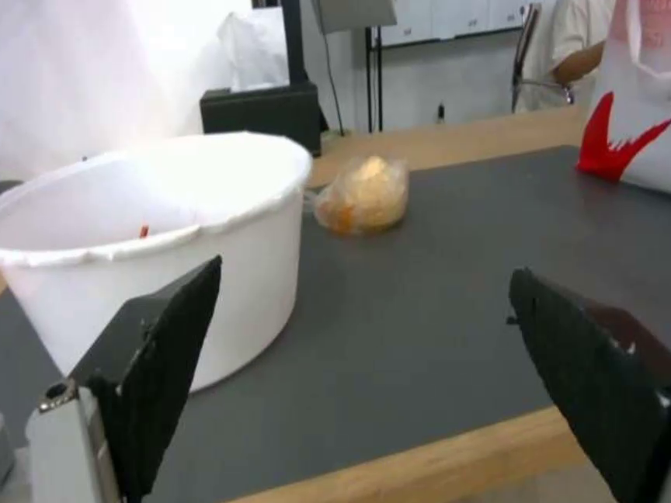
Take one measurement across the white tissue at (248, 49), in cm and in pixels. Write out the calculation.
Real size ≈ 10.3 cm
Edge pixels: (226, 52), (286, 45)
Apparent size = √((286 - 226)² + (52 - 45)²) = 60 px
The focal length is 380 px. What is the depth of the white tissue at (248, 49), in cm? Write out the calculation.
Distance from the camera = focal length · real size / apparent size = 380 · 10.3 / 60 = 65.2 cm
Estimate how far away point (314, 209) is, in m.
0.44
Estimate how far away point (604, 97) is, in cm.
45.7
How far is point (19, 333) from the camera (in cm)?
31.3
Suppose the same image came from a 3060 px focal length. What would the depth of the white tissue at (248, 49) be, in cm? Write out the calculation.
Distance from the camera = focal length · real size / apparent size = 3060 · 10.3 / 60 = 525.3 cm
